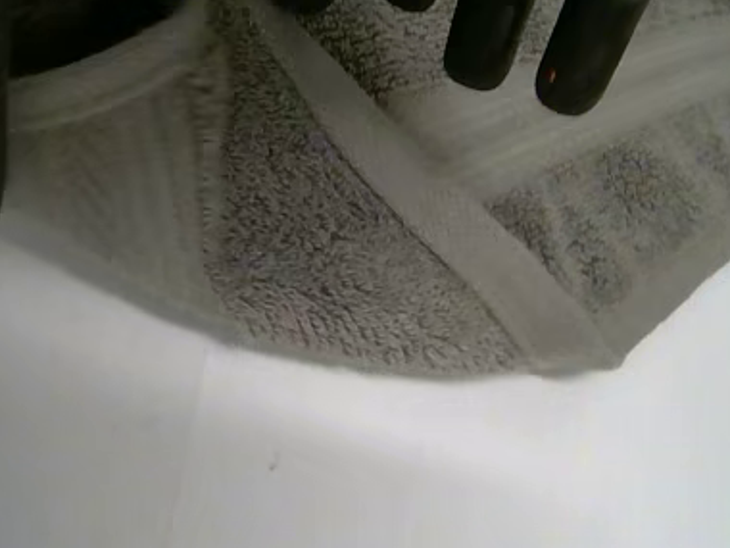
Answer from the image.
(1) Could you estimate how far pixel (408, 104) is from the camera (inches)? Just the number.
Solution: 7.9
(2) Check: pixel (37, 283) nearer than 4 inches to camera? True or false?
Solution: False
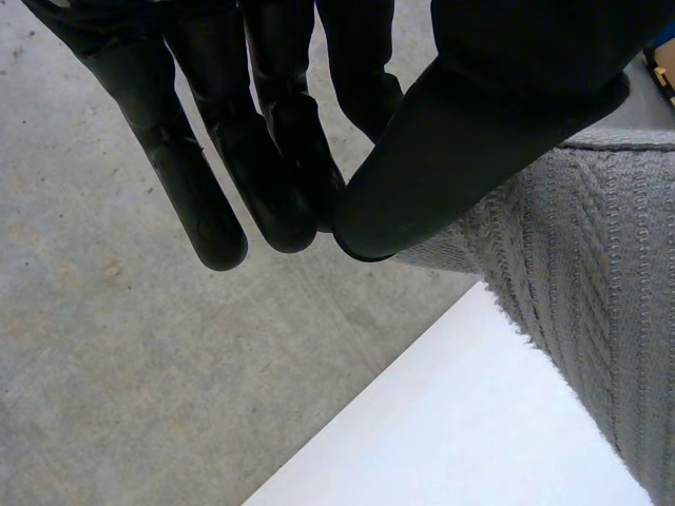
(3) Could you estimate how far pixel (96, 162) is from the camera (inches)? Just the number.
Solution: 25.5
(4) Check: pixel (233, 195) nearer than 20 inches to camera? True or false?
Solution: False
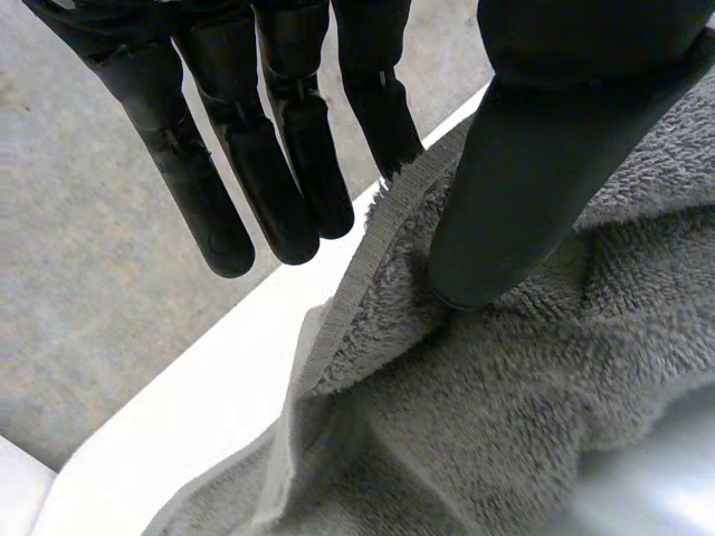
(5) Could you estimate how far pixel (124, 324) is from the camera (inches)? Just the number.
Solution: 24.9
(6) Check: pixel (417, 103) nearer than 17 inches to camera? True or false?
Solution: False
